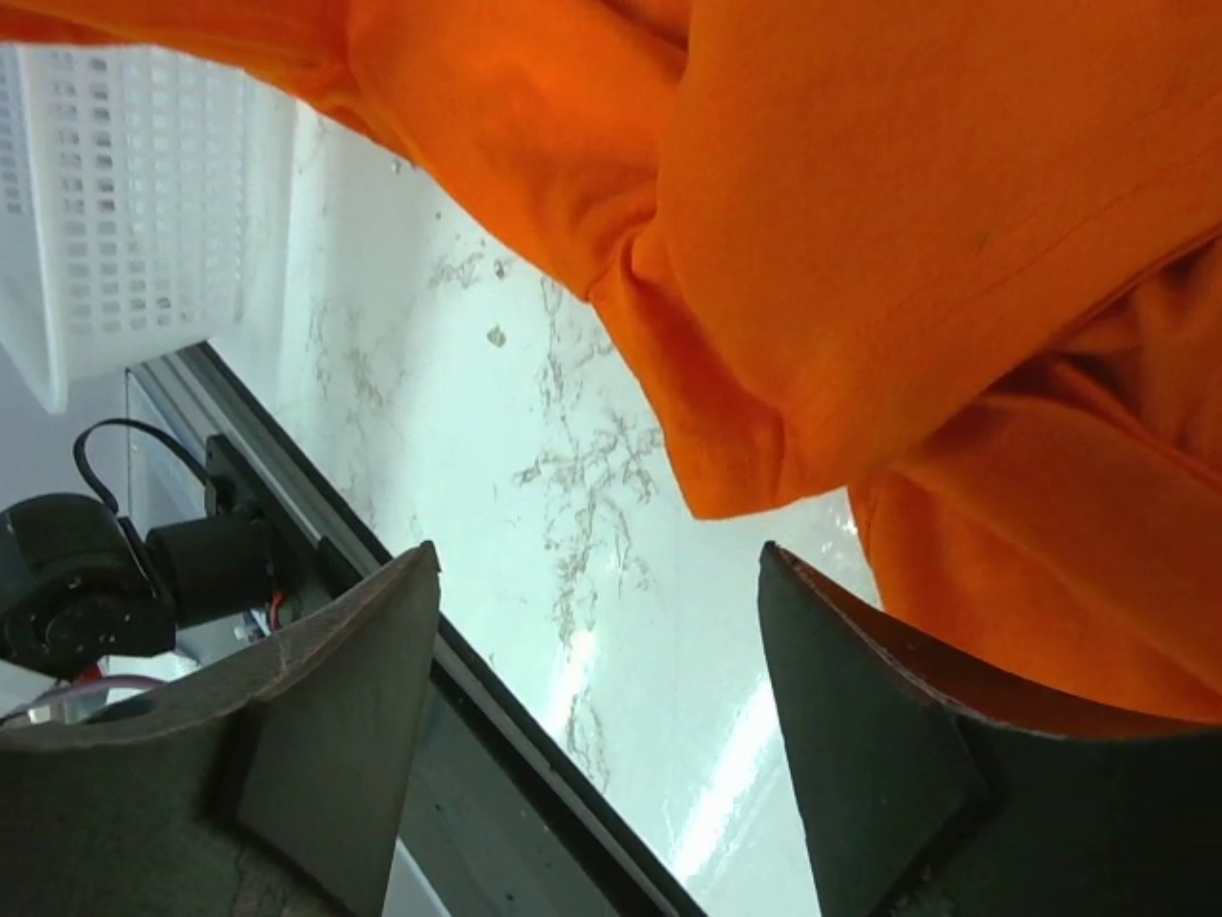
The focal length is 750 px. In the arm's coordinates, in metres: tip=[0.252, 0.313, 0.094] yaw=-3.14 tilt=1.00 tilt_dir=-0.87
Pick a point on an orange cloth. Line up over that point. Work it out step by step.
Orange cloth: at (875, 239)
Going straight down, the gripper lands at: (732, 523)
Gap right in the picture ≈ 0.039 m
Gap up in the picture ≈ 0.062 m
Picture right, in the arm's axes = (cos(yaw), sin(yaw)) = (cos(-3.14), sin(-3.14)) = (-1.000, -0.002)
Picture up, in the arm's axes = (-sin(yaw), cos(yaw)) = (0.002, -1.000)
Move = gap right * picture right + gap up * picture up = 0.039 * (-1.000, -0.002) + 0.062 * (0.002, -1.000) = (-0.039, -0.062) m
Goal = tip + move = (0.252, 0.313) + (-0.039, -0.062) = (0.213, 0.251) m
Distance to move = sqrt((-0.039)^2 + (-0.062)^2) = 0.073 m
Already lined up (within 0.02 m)? 0.073 >= 0.02, so no
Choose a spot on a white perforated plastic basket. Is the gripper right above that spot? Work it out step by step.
White perforated plastic basket: at (128, 151)
Going straight down, the gripper lands at: (732, 523)
Gap right in the picture ≈ -0.332 m
Gap up in the picture ≈ 0.136 m
Picture right, in the arm's axes = (cos(yaw), sin(yaw)) = (cos(-3.14), sin(-3.14)) = (-1.000, -0.002)
Picture up, in the arm's axes = (-sin(yaw), cos(yaw)) = (0.002, -1.000)
Move = gap right * picture right + gap up * picture up = -0.332 * (-1.000, -0.002) + 0.136 * (0.002, -1.000) = (0.332, -0.135) m
Goal = tip + move = (0.252, 0.313) + (0.332, -0.135) = (0.584, 0.178) m
Distance to move = sqrt(0.332^2 + (-0.135)^2) = 0.358 m
Lined up (within 0.02 m)? 0.358 >= 0.02, so no
